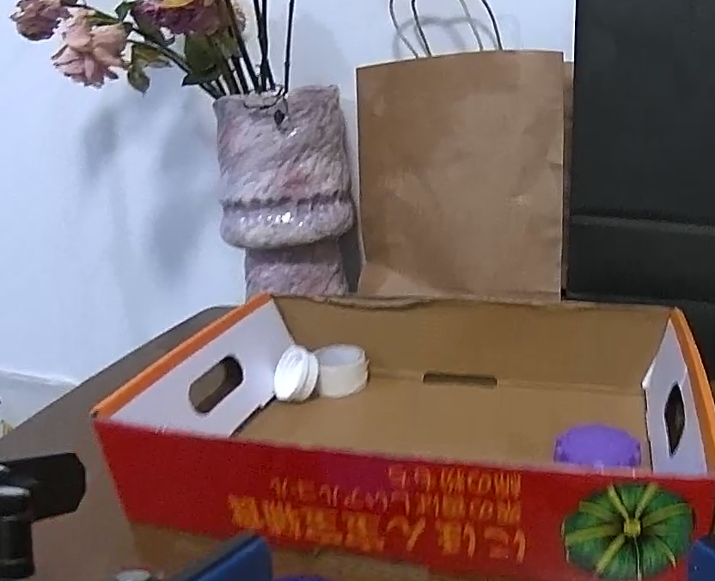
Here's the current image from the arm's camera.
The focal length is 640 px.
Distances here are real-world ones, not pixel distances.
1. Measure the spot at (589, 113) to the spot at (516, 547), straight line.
approx. 0.341 m
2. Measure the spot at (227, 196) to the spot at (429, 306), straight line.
approx. 0.238 m
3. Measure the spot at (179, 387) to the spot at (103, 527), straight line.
approx. 0.103 m
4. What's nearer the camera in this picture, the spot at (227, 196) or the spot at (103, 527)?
the spot at (103, 527)
